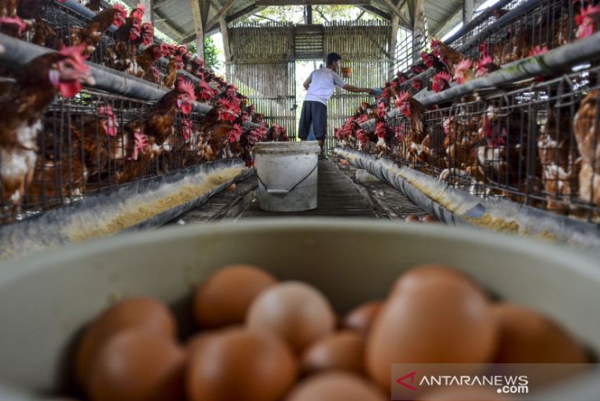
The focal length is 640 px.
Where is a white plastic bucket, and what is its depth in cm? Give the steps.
Pixel: (287, 174)
Endpoints: (286, 211), (288, 142)
Size in the image = √((288 − 286)² + (211 − 142)²) = 69 px
Physical size ≈ 35.0 cm
Distance = focal length × physical size ÷ size in the image = 640 × 35.0 ÷ 69 = 324.6 cm
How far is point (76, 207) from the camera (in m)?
2.69
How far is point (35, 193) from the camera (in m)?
2.67
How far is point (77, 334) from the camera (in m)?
2.04
